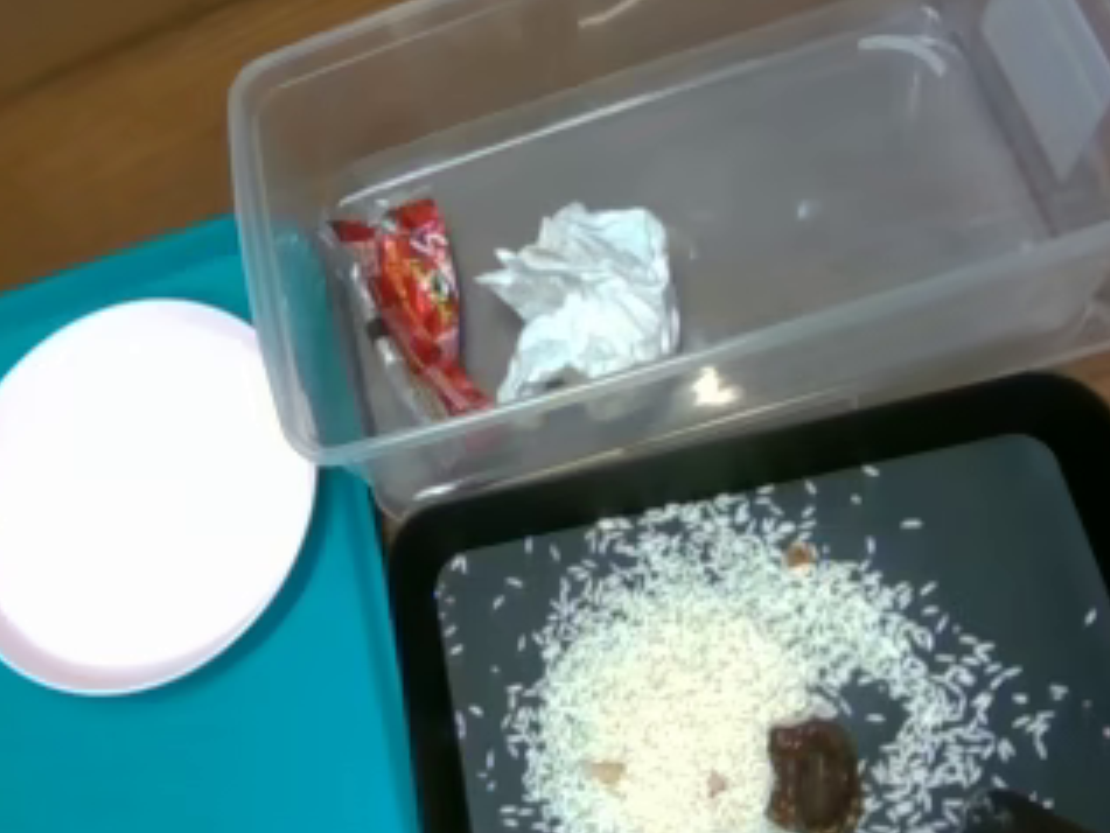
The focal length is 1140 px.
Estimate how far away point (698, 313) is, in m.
0.484
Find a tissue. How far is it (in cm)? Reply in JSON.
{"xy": [586, 281], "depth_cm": 45.4}
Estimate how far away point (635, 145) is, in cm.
52.0
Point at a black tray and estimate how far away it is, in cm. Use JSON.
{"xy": [1006, 460], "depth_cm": 43.1}
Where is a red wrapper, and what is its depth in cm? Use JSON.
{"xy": [397, 246], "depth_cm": 51.7}
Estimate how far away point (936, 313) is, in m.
0.377
